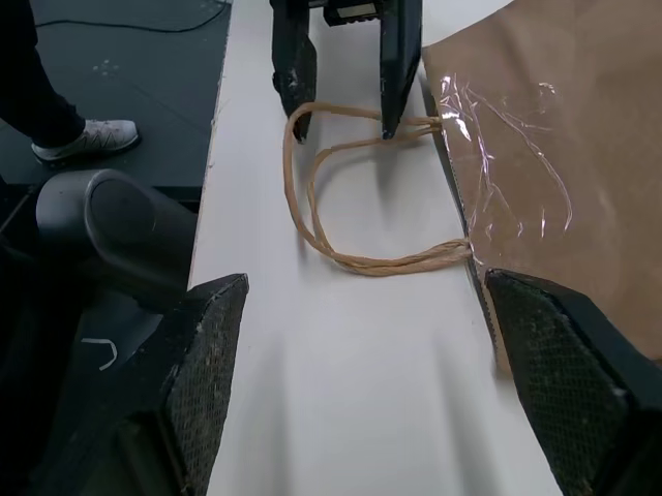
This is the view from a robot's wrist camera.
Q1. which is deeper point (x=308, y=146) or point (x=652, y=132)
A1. point (x=308, y=146)

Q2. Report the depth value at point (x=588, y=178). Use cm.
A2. 17.2

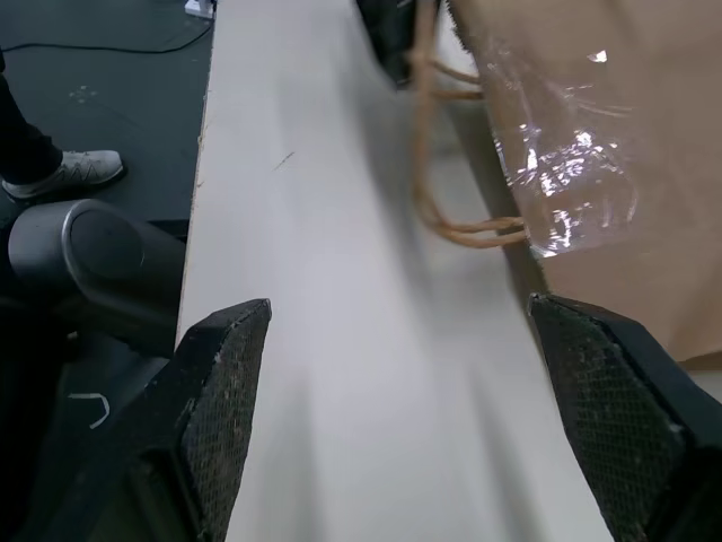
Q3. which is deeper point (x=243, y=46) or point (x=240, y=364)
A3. point (x=243, y=46)

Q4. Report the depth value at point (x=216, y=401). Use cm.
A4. 6.8

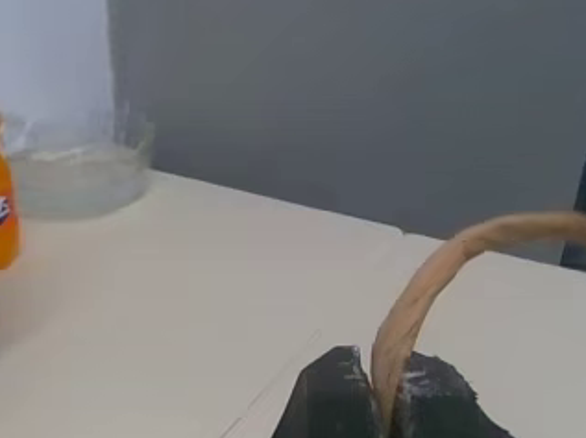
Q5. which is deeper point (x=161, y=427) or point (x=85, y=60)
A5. point (x=85, y=60)

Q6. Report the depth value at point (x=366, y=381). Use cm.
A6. 8.0

